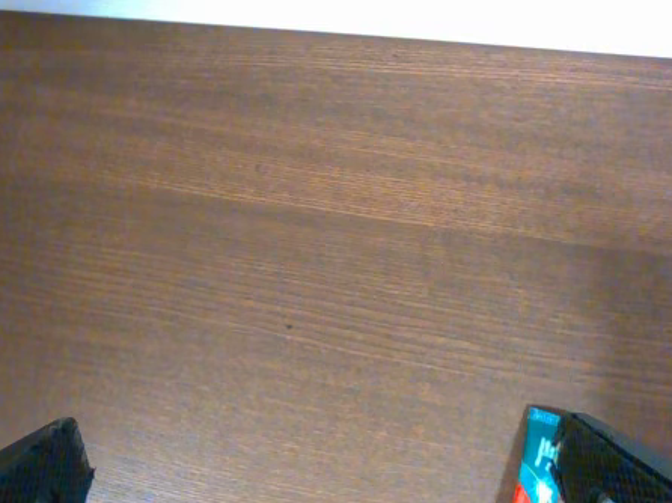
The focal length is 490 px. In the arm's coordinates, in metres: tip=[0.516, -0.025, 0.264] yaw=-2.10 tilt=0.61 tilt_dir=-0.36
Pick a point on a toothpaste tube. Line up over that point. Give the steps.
Toothpaste tube: at (534, 499)
Where the gripper would land: (368, 367)
Error right in the picture ≈ 0.110 m
Error up in the picture ≈ -0.084 m
Picture right, in the arm's axes = (cos(yaw), sin(yaw)) = (cos(-2.10), sin(-2.10)) = (-0.505, -0.863)
Picture up, in the arm's axes = (-sin(yaw), cos(yaw)) = (0.863, -0.505)
Move = error right * picture right + error up * picture up = 0.110 * (-0.505, -0.863) + (-0.084) * (0.863, -0.505) = (-0.128, -0.053) m
Goal = tip + move = (0.516, -0.025) + (-0.128, -0.053) = (0.388, -0.078) m
Distance to move = sqrt((-0.128)^2 + (-0.053)^2) = 0.139 m
Lined up before the move (within 0.02 m)? 0.139 >= 0.02, so no
